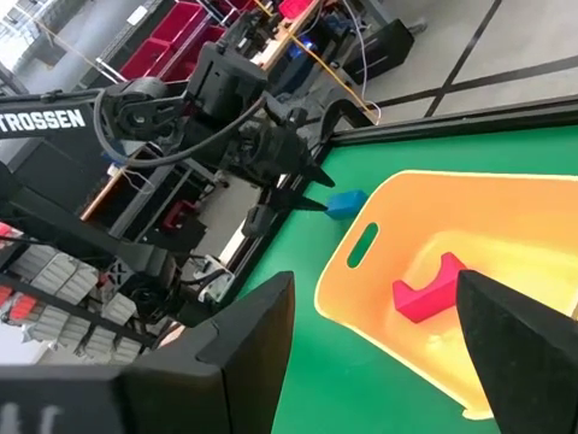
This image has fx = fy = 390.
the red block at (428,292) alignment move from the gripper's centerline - 6.2 centimeters right, 10.7 centimeters down.
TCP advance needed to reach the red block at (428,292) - 17.3 centimeters.
